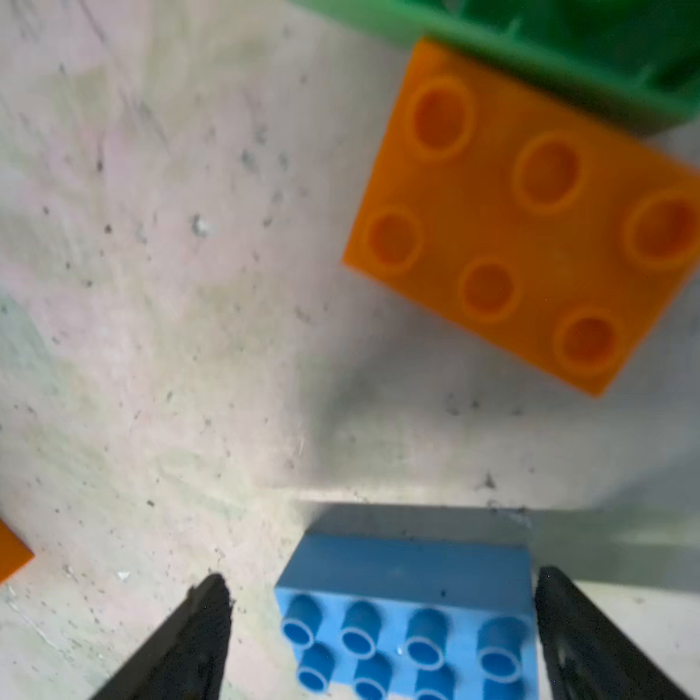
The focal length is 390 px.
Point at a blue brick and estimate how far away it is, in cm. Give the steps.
Position in the image: (404, 618)
Edges: (282, 617), (534, 617)
Size in pixels = 534 - 282 = 252 px
Real size ≈ 6.0 cm
Depth = focal length × real size / size in pixels = 390 × 6.0 / 252 = 9.3 cm
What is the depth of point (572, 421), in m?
0.085
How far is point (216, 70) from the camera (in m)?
0.082
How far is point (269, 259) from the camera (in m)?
0.093
